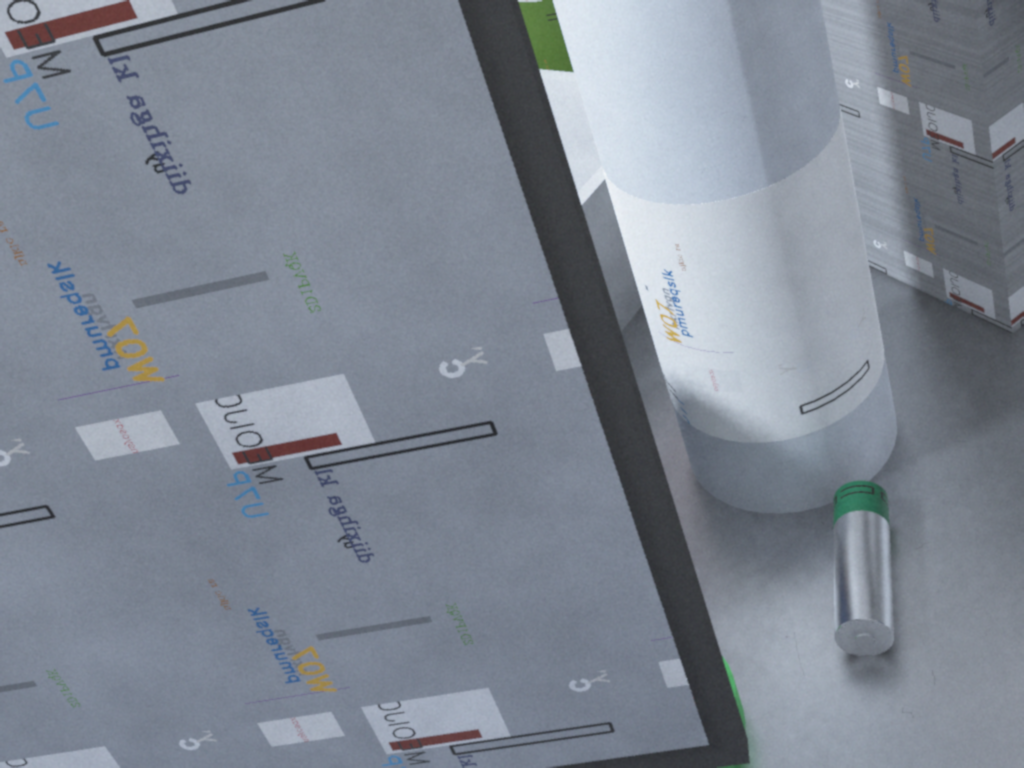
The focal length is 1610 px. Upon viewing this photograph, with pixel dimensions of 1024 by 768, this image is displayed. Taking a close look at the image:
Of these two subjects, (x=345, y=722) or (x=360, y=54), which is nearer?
(x=360, y=54)

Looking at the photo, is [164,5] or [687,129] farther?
[687,129]

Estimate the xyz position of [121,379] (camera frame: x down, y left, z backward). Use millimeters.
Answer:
(-1, 86, -352)

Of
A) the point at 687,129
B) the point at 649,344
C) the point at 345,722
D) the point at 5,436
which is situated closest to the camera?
the point at 5,436

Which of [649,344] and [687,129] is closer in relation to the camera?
[687,129]

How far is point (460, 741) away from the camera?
431 mm

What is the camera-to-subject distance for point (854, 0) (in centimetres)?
64.7

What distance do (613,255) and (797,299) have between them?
179 mm

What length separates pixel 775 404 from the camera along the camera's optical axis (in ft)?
2.00

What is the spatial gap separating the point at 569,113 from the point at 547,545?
479 mm

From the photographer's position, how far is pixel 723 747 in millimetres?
429

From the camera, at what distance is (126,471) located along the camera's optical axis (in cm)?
37.0

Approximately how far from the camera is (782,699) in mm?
580

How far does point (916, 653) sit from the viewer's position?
0.58 metres

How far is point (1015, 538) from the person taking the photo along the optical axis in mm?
606

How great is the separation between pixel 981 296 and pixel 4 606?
44.8 cm

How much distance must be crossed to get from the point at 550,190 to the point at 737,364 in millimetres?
296

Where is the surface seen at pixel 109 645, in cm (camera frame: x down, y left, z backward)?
(6.7, 10.3, -41.1)

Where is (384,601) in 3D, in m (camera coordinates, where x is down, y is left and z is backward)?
(0.054, 0.031, -0.396)

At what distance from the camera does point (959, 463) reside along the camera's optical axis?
2.107 feet

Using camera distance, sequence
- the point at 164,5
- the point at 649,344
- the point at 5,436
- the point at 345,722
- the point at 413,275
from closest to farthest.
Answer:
the point at 164,5
the point at 413,275
the point at 5,436
the point at 345,722
the point at 649,344

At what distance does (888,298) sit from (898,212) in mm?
44

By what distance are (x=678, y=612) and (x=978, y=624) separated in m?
0.23
